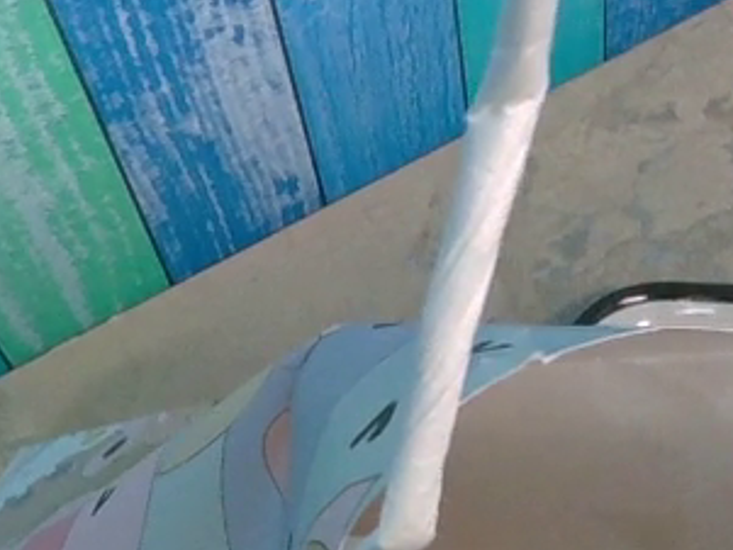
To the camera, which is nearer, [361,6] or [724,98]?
[361,6]

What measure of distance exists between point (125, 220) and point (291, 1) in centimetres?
13.3

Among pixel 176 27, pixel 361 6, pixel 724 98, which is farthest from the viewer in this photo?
pixel 724 98

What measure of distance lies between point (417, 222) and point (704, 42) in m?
0.201

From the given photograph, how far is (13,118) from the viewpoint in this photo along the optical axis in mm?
410

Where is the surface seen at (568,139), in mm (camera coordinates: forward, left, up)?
(513, -105, 70)

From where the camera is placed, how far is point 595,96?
0.532 metres

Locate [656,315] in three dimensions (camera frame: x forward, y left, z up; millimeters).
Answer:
(415, -122, -18)

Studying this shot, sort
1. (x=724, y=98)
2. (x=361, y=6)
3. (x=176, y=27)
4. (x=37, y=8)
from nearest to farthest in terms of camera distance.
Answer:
(x=37, y=8) < (x=176, y=27) < (x=361, y=6) < (x=724, y=98)

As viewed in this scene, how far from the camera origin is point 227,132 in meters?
0.472

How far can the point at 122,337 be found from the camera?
467 millimetres

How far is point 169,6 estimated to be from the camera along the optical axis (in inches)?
16.52

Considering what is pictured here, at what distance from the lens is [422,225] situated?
19.15 inches

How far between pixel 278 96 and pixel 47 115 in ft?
0.377

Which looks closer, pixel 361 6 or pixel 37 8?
pixel 37 8

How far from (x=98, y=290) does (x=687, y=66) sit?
13.35 inches

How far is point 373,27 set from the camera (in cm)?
48.1

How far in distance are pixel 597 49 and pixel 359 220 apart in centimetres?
18.5

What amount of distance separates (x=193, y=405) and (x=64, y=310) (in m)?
0.101

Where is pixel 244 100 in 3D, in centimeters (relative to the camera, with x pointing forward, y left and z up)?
(46.7, 6.0, 8.5)

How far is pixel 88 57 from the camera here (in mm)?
413

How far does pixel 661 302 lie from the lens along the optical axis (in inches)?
16.46

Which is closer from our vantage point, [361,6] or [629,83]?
[361,6]
